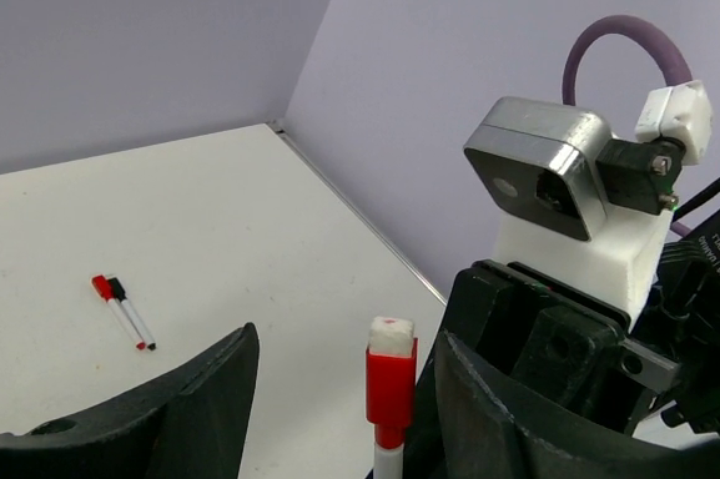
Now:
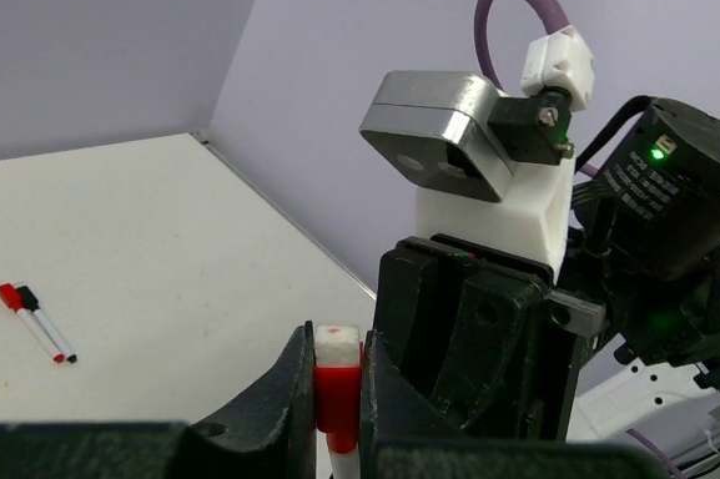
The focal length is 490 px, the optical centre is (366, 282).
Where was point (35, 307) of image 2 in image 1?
[123, 297]
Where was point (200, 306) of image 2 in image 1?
[266, 299]
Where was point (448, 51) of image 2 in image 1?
[525, 50]
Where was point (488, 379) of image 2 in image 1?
moved
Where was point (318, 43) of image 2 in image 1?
[393, 37]
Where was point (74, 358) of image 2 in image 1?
[153, 346]
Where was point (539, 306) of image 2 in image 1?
moved
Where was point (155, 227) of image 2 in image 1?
[229, 220]
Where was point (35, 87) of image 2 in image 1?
[128, 91]
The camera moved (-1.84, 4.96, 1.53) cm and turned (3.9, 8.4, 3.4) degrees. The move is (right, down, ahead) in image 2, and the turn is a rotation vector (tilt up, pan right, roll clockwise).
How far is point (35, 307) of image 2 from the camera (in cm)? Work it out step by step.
Same point in image 1: (123, 297)
Lens distortion: small
With the camera's turn undone = (123, 297) rotated by (-3.9, -8.4, -3.4) degrees = (27, 352)
Disparity in y = 352 - 307 = 45 px
Pixels from centre = 352 - 282 = 70 px
Depth = (focal length * move down - pixels from centre * move ahead) / disparity = (490 * 4.96 - 70 * 1.53) / 45 = (2430.4 - 107.1) / 45 = 2323.3 / 45 = 51.6 cm
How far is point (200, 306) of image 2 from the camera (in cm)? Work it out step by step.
Same point in image 1: (266, 299)
Lens distortion: small
With the camera's turn undone = (266, 299) rotated by (-3.9, -8.4, -3.4) degrees = (190, 342)
Disparity in y = 342 - 306 = 36 px
Pixels from centre = 342 - 282 = 60 px
Depth = (focal length * move down - pixels from centre * move ahead) / disparity = (490 * 4.96 - 60 * 1.53) / 36 = (2430.4 - 91.8) / 36 = 2338.6 / 36 = 65.0 cm
